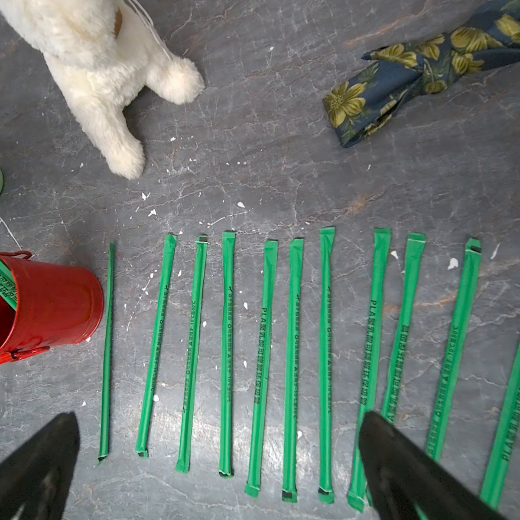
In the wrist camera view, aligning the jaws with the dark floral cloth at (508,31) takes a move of 9.1 inches right and 5.4 inches up.
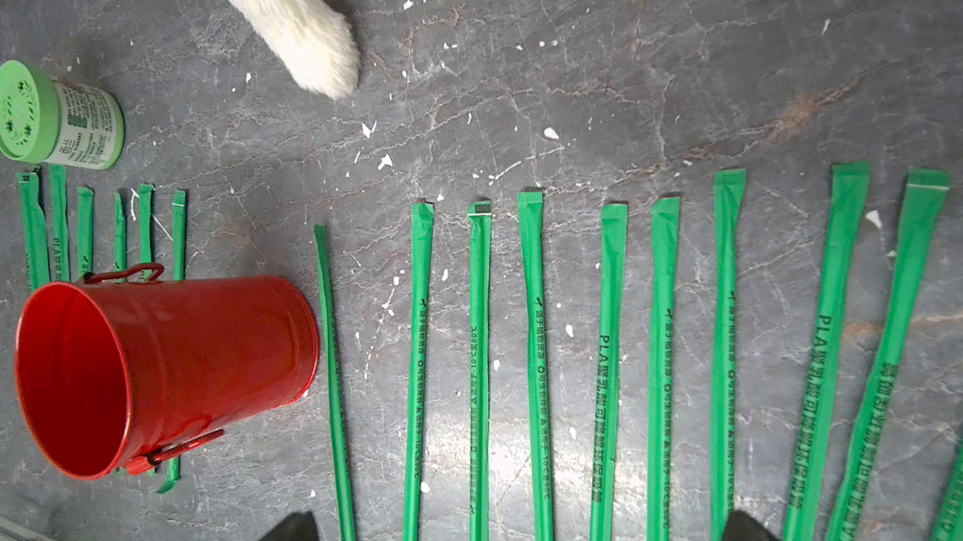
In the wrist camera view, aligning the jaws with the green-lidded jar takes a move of 13.8 inches left and 2.3 inches up.
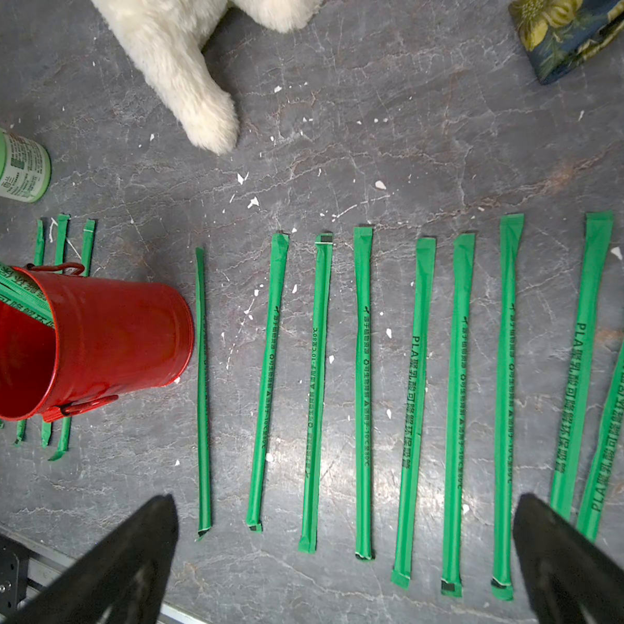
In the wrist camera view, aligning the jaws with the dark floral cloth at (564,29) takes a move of 5.0 inches right and 5.4 inches up.
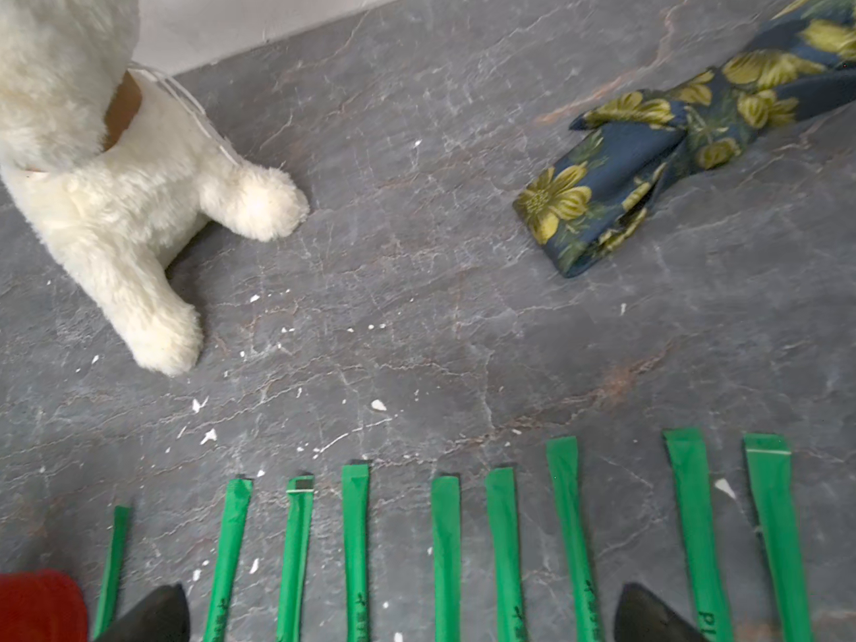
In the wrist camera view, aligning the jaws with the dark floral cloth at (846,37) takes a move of 7.5 inches right and 4.6 inches up.
